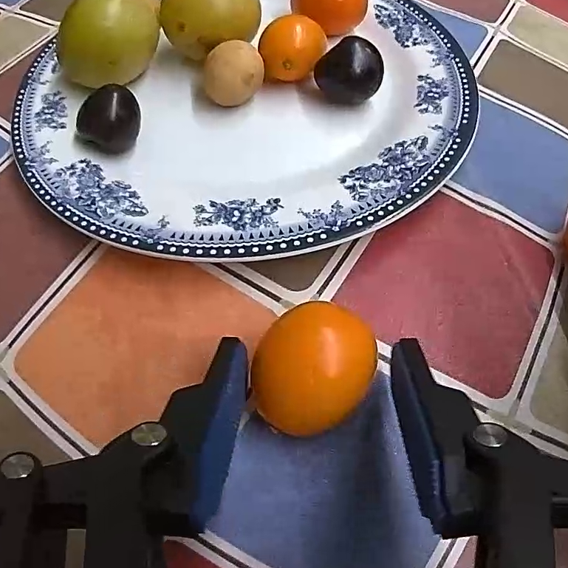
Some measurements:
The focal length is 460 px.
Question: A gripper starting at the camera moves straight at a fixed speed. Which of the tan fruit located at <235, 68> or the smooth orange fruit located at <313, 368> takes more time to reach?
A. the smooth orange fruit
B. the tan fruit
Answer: B

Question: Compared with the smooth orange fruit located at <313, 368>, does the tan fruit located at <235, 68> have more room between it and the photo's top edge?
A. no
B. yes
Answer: A

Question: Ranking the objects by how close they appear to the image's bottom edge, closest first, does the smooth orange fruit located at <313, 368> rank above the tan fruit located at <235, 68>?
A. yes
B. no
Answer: A

